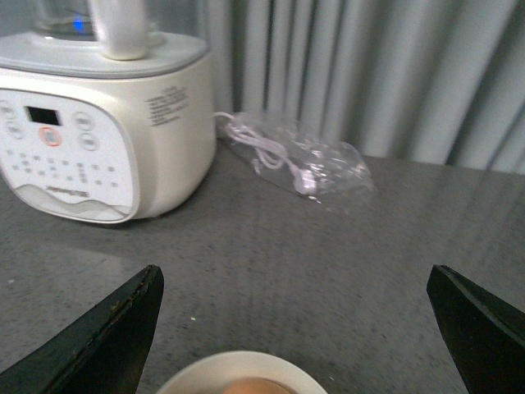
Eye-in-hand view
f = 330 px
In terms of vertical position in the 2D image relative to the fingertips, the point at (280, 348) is further down.
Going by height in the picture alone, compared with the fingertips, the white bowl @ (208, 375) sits lower.
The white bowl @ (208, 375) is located 132 mm from the end effector's fingertips.
